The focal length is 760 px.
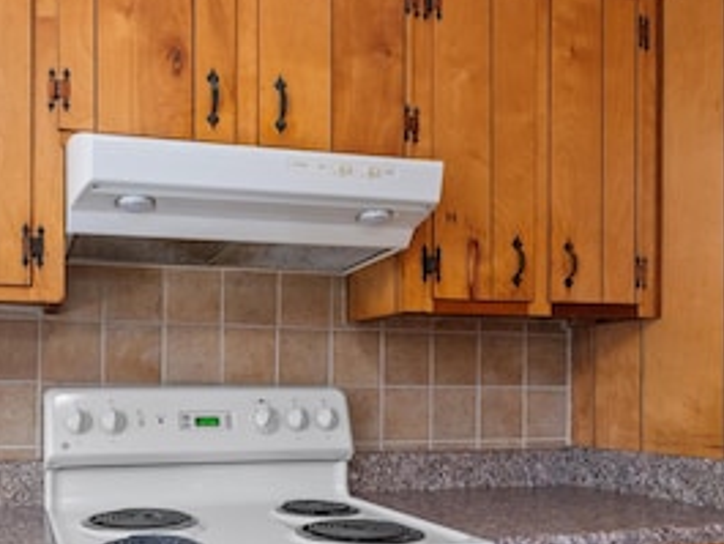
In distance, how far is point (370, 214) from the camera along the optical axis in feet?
5.61

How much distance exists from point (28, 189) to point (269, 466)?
85cm

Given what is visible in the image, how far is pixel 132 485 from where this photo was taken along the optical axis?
165 cm

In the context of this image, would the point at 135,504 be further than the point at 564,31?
No

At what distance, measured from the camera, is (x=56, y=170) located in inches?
60.2

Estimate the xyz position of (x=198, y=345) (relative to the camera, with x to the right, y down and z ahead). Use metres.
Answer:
(-0.43, 0.19, 1.92)

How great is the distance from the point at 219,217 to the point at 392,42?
24.7 inches

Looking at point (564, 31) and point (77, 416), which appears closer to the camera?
point (77, 416)

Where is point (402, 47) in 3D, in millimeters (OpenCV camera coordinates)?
(70, -508, 1944)

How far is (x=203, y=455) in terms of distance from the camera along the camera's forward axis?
1718mm

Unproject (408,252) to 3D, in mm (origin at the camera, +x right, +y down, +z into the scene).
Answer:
(92, -35, 1906)

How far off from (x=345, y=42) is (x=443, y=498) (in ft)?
3.79

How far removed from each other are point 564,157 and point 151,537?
141 cm

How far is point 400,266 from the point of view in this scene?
1.91 metres

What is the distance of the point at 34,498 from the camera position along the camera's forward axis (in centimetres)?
163

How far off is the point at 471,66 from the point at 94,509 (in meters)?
1.38

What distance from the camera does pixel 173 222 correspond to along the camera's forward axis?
1.59m

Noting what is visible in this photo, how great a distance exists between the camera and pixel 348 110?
72.9 inches

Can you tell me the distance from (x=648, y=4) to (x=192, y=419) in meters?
1.61

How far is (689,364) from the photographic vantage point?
2.12 meters
